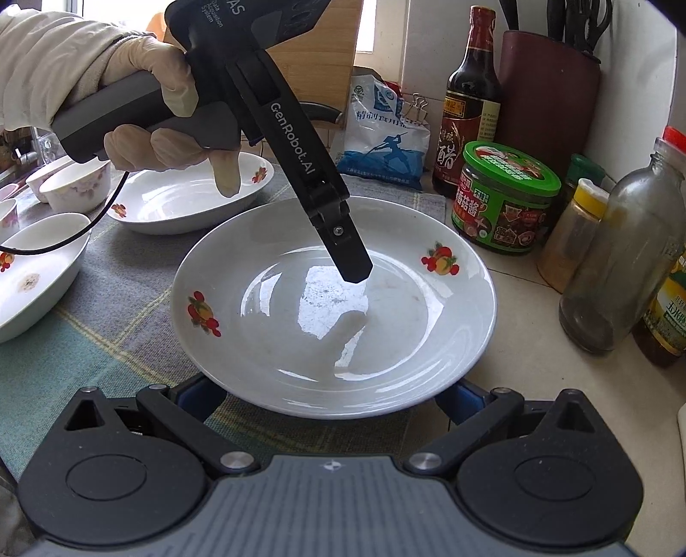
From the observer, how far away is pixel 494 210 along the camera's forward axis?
0.829 feet

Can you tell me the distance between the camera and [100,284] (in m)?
0.217

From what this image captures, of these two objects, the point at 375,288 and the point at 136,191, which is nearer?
the point at 375,288

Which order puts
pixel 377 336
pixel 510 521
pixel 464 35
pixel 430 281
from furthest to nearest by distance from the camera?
pixel 464 35 → pixel 430 281 → pixel 377 336 → pixel 510 521

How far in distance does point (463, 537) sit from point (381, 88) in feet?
1.446

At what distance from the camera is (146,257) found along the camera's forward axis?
24.7 cm

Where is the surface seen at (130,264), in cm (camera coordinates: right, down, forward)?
(-17.5, -2.5, 23.8)

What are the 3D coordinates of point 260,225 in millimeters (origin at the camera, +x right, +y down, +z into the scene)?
(-46, -44, 203)

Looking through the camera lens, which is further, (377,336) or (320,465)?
(377,336)

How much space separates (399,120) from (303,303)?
311 millimetres

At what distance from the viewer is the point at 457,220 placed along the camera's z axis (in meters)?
0.296

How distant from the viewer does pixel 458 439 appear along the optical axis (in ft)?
0.205

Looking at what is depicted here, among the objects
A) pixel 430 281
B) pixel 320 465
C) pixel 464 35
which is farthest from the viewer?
pixel 464 35

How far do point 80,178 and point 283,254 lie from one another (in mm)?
288

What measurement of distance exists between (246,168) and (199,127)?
0.196 metres

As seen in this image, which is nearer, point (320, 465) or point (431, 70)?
point (320, 465)

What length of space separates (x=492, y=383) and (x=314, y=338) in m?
0.110

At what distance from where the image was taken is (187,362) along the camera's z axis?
172 mm

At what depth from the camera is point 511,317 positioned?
211 mm

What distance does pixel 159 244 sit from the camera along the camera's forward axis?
262mm

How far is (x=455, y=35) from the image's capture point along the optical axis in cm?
31.2

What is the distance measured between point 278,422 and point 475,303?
116mm

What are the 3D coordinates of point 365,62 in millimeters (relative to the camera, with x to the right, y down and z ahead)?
(61, -412, 461)
